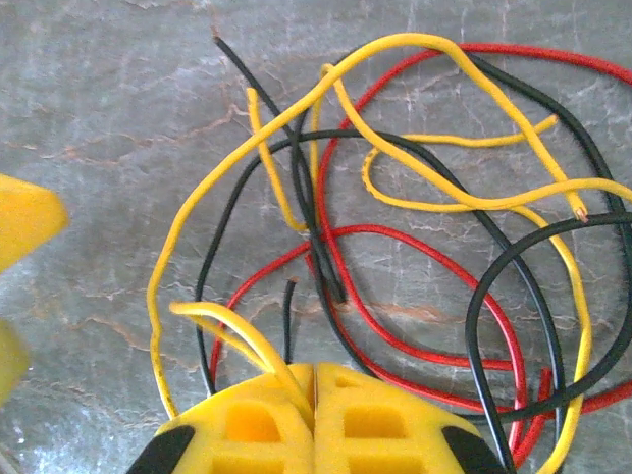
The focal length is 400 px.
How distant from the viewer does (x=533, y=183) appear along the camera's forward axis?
0.137 metres

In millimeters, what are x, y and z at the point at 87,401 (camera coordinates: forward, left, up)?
(221, 127, -91)

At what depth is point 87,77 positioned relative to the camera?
245 millimetres

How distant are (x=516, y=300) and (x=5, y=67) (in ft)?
1.178

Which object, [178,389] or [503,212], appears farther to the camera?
[178,389]

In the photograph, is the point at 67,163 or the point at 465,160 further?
the point at 67,163

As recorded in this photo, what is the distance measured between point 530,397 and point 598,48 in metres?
0.119

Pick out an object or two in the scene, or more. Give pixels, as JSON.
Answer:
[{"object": "yellow cable", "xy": [249, 334]}]

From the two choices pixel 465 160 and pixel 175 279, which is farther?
pixel 175 279

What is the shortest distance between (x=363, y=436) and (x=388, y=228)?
0.092 meters

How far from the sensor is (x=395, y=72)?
158mm

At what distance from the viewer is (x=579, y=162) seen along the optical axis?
131mm

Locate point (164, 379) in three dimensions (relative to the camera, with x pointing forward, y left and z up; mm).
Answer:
(196, 75, -70)

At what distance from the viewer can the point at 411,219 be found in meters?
0.153

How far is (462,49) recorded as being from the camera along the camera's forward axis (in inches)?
5.85

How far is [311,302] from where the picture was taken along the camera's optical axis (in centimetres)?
16.8

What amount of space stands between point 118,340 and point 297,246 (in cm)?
11.8

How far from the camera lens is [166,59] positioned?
21.7 centimetres
